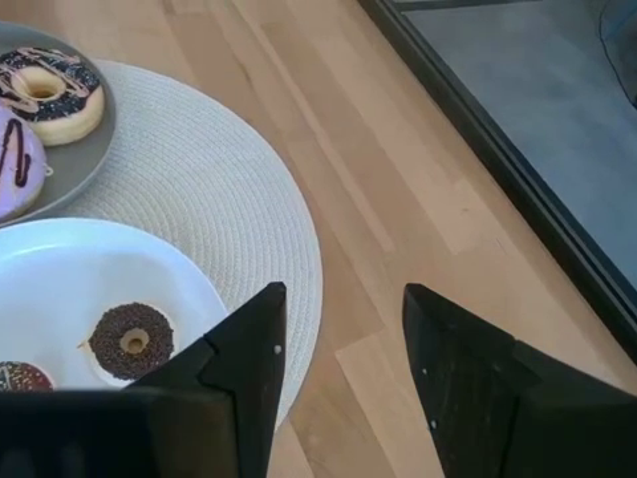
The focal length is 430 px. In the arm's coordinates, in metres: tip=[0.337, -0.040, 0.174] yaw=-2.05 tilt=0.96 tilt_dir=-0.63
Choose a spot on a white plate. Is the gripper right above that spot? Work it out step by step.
White plate: pixel (4, 286)
Where the gripper would land: (257, 431)
Offset right in the image ~ -0.160 m
Offset up in the image ~ 0.071 m
Image right, in the arm's axes = (cos(yaw), sin(yaw)) = (cos(-2.05), sin(-2.05)) = (-0.461, -0.887)
Image up, in the arm's axes = (-sin(yaw), cos(yaw)) = (0.887, -0.461)
Move = offset right * image right + offset up * image up = -0.160 * (-0.461, -0.887) + 0.071 * (0.887, -0.461) = (0.137, 0.109) m
New position = tip + move = (0.337, -0.040) + (0.137, 0.109) = (0.474, 0.069) m
Length of the move = sqrt(0.137**2 + 0.109**2) = 0.175 m
Lined up (within 0.02 m)? 0.175 >= 0.02, so no
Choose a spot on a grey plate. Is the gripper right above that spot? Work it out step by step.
Grey plate: pixel (84, 153)
Where the gripper would land: (257, 431)
Offset right in the image ~ -0.142 m
Offset up in the image ~ 0.176 m
Image right, in the arm's axes = (cos(yaw), sin(yaw)) = (cos(-2.05), sin(-2.05)) = (-0.461, -0.887)
Image up, in the arm's axes = (-sin(yaw), cos(yaw)) = (0.887, -0.461)
Move = offset right * image right + offset up * image up = -0.142 * (-0.461, -0.887) + 0.176 * (0.887, -0.461) = (0.222, 0.045) m
New position = tip + move = (0.337, -0.040) + (0.222, 0.045) = (0.559, 0.005) m
Length of the move = sqrt(0.222**2 + 0.045**2) = 0.227 m
Lined up (within 0.02 m)? 0.227 >= 0.02, so no
